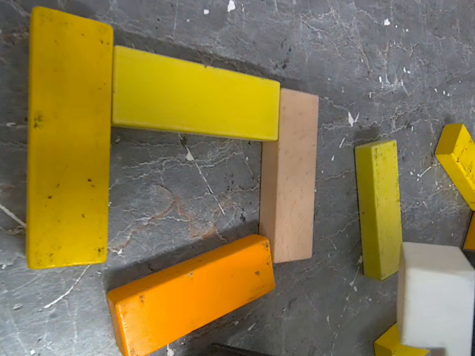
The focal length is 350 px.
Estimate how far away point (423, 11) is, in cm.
27.5
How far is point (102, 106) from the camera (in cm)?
13.9
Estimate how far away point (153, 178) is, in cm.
16.8
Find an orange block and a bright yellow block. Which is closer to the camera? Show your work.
Orange block: pixel (194, 292), depth ~ 16.7 cm
Bright yellow block: pixel (458, 153), depth ~ 29.0 cm
Compare the depths: 16.7 < 29.0
Closer to the camera: orange block
